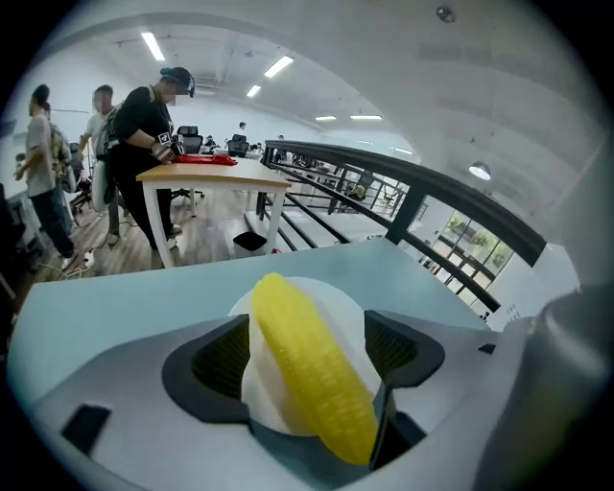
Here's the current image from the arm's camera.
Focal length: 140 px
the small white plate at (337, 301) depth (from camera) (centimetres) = 17.3
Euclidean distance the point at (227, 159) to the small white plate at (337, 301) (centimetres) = 123.2
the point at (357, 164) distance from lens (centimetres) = 56.2
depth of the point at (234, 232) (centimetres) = 157.5
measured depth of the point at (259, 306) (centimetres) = 11.8
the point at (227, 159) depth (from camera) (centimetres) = 93.1
